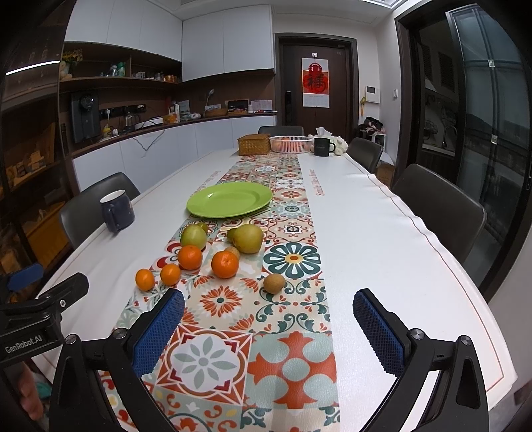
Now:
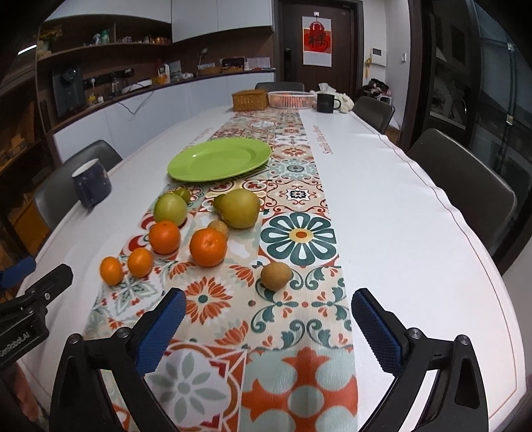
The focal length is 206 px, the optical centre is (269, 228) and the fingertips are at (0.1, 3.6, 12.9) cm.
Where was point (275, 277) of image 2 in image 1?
[274, 284]
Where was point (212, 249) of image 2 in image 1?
[229, 265]
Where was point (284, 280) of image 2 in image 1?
[280, 286]
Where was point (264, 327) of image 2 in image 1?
[265, 318]
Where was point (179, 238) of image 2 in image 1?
[201, 258]
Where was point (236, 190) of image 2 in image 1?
[244, 225]
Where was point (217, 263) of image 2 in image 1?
[231, 276]
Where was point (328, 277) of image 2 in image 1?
[313, 286]
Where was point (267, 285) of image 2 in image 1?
[268, 290]
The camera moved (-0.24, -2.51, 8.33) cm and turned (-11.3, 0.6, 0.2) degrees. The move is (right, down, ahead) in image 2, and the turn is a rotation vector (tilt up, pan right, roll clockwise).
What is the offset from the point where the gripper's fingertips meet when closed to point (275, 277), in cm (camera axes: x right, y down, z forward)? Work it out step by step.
In image 1: (274, 284)
Lens distortion: small
Without the rotation = (274, 284) rotated by (11.3, -0.6, -0.2) degrees = (272, 242)
Shift in y = 242 - 277 = -35 px
Pixels from centre = 242 - 228 = 14 px
Depth = (focal length * move down - pixels from centre * move ahead) / shift = (206 * (-2.51) - 14 * 8.33) / (-35) = (-517.06 - 116.62) / (-35) = -633.68 / (-35) = 18.1 cm
Right of the camera = (x - centre x) * depth / focal length = (275 - 269) * 18.1 / 206 = 0.5 cm
Down from the camera = (y - centre y) * depth / focal length = (277 - 228) * 18.1 / 206 = 4.3 cm
Offset = (right, down, depth) - fingertips = (0.5, 4.3, 18.1) - (0.1, 3.6, 12.9) = (0.4, 0.7, 5.2) cm
Between the fingers? no
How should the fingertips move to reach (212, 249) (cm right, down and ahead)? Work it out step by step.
In image 1: (229, 265)
Lens distortion: small
Without the rotation = (229, 265) rotated by (11.3, -0.6, -0.2) degrees = (227, 224)
Shift in y = 224 - 249 = -25 px
Pixels from centre = 224 - 228 = -4 px
Depth = (focal length * move down - pixels from centre * move ahead) / shift = (206 * (-2.51) - (-4) * 8.33) / (-25) = (-517.06 - (-33.32)) / (-25) = -483.74 / (-25) = 19.3 cm
Right of the camera = (x - centre x) * depth / focal length = (212 - 269) * 19.3 / 206 = -5.3 cm
Down from the camera = (y - centre y) * depth / focal length = (249 - 228) * 19.3 / 206 = 2.0 cm
Offset = (right, down, depth) - fingertips = (-5.3, 2.0, 19.3) - (0.1, 3.6, 12.9) = (-5.4, -1.6, 6.4) cm
Between the fingers? no
